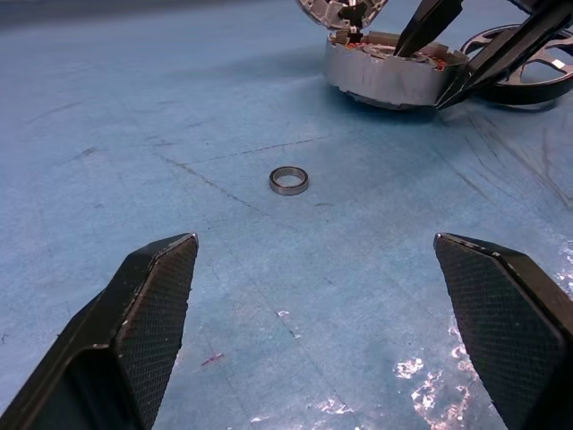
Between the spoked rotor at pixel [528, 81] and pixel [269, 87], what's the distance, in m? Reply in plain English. distance from the spoked rotor at pixel [528, 81] to pixel [269, 87] is roughly 0.191 meters
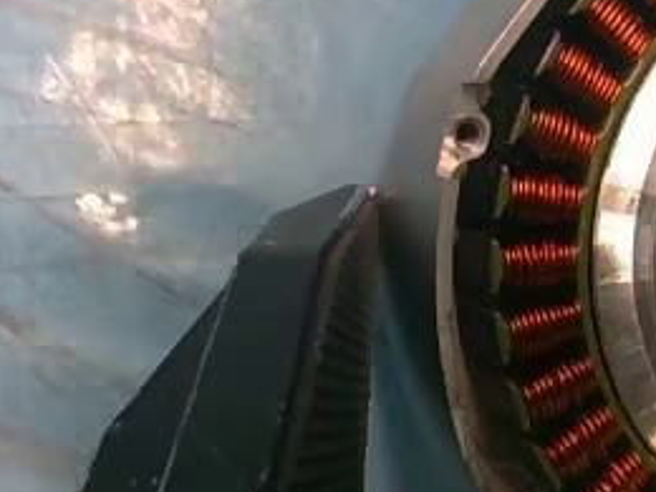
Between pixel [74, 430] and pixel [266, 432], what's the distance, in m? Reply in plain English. distance from pixel [74, 430] to pixel [266, 432] is roughly 0.049 meters
